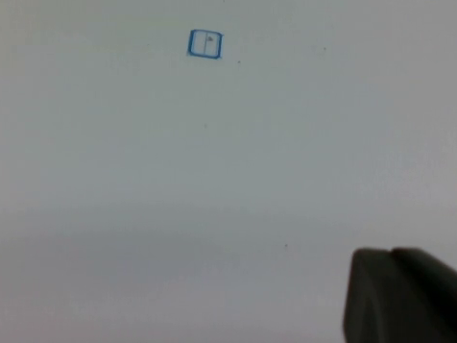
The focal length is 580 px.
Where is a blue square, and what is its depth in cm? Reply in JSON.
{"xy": [205, 44], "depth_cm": 35.9}
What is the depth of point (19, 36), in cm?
34.4
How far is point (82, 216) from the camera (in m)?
0.257
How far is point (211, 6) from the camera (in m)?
0.392
